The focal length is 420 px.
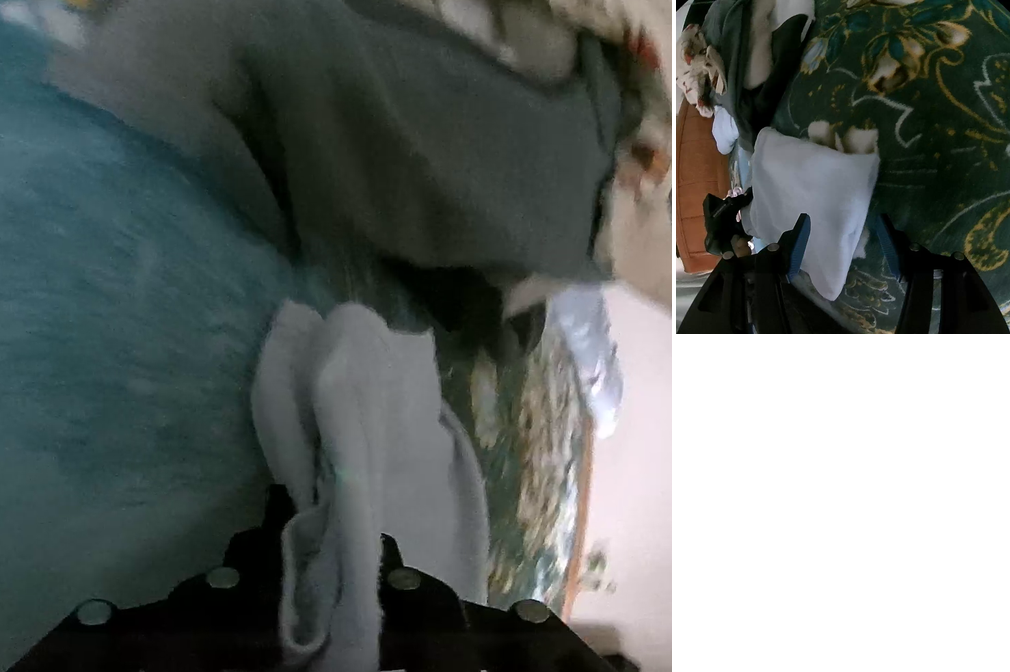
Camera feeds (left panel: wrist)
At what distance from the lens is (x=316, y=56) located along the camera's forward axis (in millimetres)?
130

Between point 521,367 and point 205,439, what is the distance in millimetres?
357

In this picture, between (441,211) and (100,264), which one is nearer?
(100,264)

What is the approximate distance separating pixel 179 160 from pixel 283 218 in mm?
46

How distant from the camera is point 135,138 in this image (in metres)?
0.13

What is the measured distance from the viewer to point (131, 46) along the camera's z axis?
105mm

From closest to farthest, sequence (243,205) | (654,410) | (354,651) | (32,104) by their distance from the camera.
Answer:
(354,651), (32,104), (243,205), (654,410)

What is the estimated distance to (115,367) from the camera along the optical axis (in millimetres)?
113

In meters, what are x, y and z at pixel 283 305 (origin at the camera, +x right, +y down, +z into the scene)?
(-0.021, -0.012, 0.167)

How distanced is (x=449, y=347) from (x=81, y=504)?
23.3 centimetres

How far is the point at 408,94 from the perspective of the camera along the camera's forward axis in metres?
0.15

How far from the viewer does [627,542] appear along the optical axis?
1305 mm

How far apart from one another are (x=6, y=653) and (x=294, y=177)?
17.9 centimetres

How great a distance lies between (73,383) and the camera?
10.2 centimetres

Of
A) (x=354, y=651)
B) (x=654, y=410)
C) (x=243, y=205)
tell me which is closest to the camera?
(x=354, y=651)

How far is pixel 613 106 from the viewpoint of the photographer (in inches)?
7.08

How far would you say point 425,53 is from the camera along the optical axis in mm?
153

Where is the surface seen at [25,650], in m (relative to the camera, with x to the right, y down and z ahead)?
(-0.086, 0.086, 0.067)

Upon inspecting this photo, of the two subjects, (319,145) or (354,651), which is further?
(319,145)

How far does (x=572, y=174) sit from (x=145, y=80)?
18.7 centimetres

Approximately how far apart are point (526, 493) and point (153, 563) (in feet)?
1.28

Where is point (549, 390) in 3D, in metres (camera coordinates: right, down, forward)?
(0.283, 0.066, 0.503)

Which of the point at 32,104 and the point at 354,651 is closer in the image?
the point at 354,651
